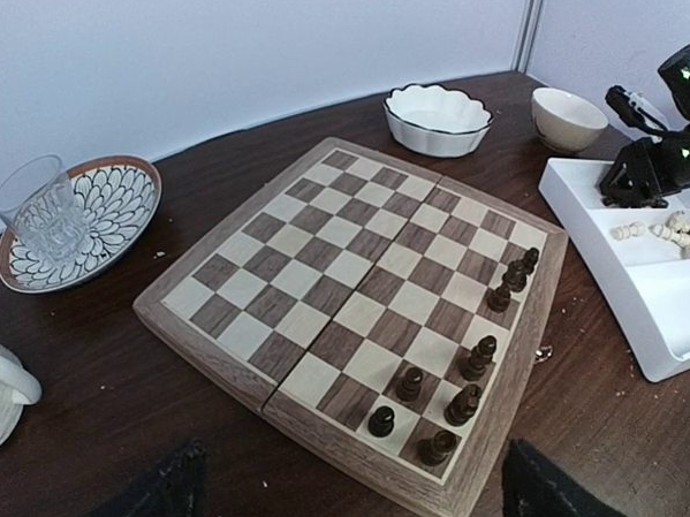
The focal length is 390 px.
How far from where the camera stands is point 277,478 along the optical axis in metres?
0.222

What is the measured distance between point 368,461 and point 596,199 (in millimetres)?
405

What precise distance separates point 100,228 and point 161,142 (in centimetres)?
16.8

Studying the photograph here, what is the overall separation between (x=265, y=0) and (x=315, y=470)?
0.517 meters

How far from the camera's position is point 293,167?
39.8cm

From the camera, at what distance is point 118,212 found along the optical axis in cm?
37.8

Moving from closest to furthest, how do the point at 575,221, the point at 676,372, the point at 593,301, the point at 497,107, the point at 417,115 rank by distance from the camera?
1. the point at 676,372
2. the point at 593,301
3. the point at 575,221
4. the point at 417,115
5. the point at 497,107

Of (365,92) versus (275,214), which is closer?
(275,214)

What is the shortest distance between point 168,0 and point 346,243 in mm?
363

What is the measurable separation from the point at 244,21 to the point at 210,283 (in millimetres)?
352

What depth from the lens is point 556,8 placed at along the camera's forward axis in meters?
0.602

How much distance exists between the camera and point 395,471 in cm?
20.4

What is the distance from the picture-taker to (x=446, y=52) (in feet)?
2.058

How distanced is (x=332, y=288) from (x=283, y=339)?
56 mm

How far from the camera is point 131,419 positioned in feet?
0.792

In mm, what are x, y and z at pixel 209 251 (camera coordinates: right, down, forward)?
(-116, -6, 319)

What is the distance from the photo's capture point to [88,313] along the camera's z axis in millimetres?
301

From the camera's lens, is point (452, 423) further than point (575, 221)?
No

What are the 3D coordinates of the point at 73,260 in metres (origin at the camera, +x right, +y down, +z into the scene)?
(-0.279, 0.001, 0.332)

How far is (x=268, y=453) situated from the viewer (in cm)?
23.3

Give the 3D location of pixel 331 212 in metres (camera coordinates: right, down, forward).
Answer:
(-0.013, -0.042, 0.351)

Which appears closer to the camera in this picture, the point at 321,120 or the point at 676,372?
the point at 676,372

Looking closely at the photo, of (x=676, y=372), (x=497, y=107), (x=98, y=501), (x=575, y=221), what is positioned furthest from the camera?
(x=497, y=107)
